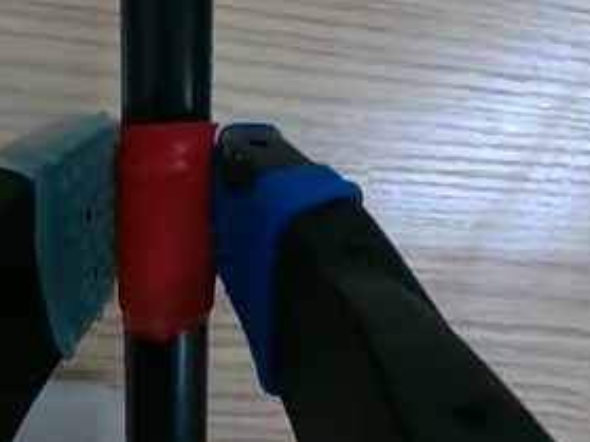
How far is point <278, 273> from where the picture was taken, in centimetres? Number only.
9.7
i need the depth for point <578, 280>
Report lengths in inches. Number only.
8.6
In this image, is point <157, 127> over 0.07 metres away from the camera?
yes
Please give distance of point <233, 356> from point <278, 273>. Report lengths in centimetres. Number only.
10.3
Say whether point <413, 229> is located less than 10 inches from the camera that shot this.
yes
